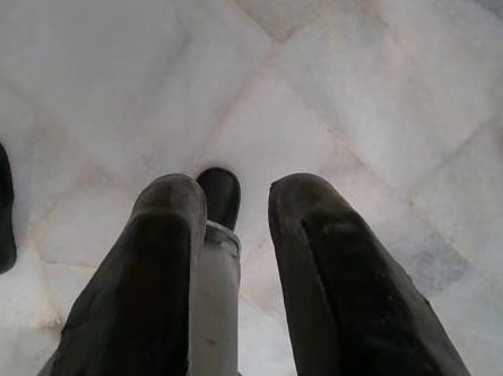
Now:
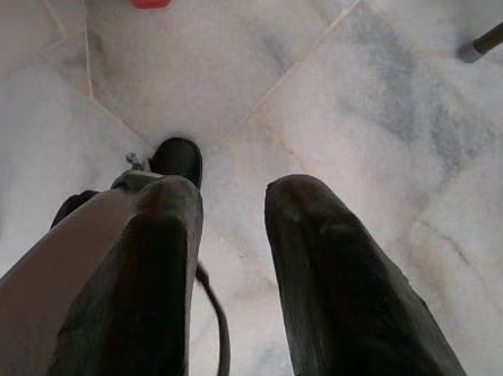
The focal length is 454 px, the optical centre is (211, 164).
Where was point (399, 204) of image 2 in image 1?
[493, 84]
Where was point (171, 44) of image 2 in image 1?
out of view
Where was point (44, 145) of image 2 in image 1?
[139, 6]
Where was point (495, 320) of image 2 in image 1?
out of view
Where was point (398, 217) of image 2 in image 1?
[491, 97]
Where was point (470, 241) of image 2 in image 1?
out of view
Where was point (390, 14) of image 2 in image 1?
out of view
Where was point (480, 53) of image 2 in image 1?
out of view
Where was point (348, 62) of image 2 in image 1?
out of view
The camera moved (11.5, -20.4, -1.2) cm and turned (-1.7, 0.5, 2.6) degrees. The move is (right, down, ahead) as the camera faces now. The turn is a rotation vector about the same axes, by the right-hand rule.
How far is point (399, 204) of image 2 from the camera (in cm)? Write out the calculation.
Same point in image 1: (493, 84)
Lens distortion: small
Without the rotation = (493, 84) rotated by (1.7, -0.5, -2.6) degrees = (485, 58)
Parallax in y = 58 - 204 = -146 px
Pixels from centre = 58 - 164 = -106 px
Depth = (focal length · move down - pixels from centre · move ahead) / parallax = (454 · (-20.4) - (-106) · (-1.2)) / (-146) = (-9261.6 - 127.2) / (-146) = -9388.8 / (-146) = 64.3 cm
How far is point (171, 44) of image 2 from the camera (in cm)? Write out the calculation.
Same point in image 1: out of view, so can't triangulate
Depth ≈ 61.0 cm
